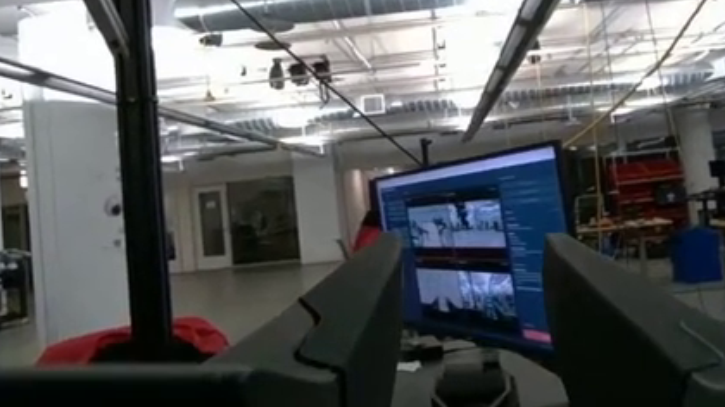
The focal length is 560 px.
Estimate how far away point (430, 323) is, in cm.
144.8
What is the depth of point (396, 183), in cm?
153.5
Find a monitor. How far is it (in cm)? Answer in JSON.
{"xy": [475, 209], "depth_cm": 126.0}
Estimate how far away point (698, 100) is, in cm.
596.7
